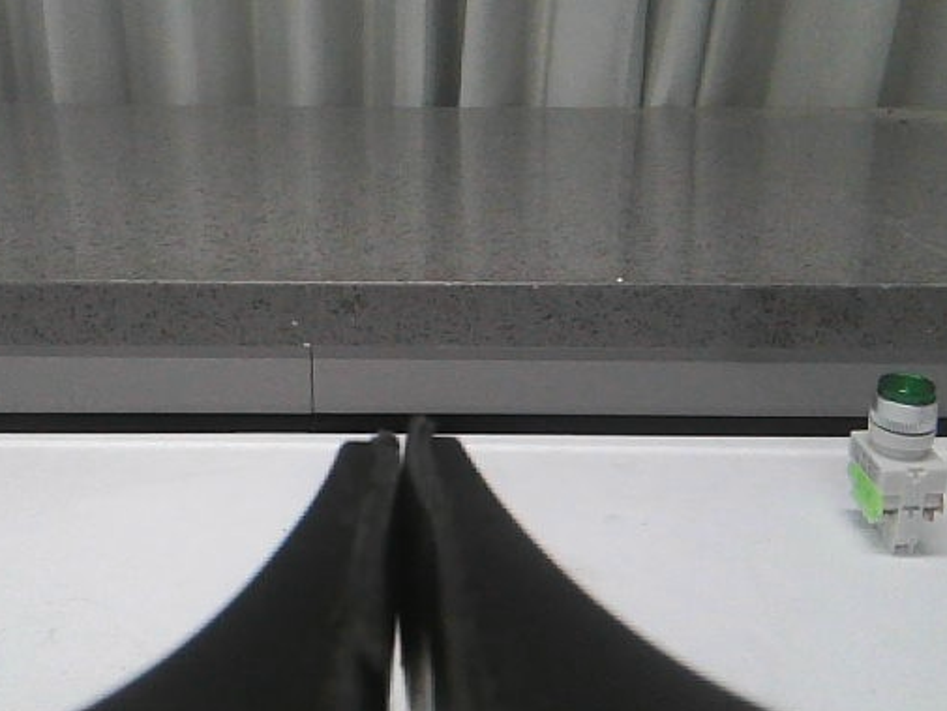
(1) How long is the green-capped white push-button switch in reality?
Solution: 8.5 centimeters
(2) Depth estimate for the green-capped white push-button switch, please.
Solution: 42.2 centimeters
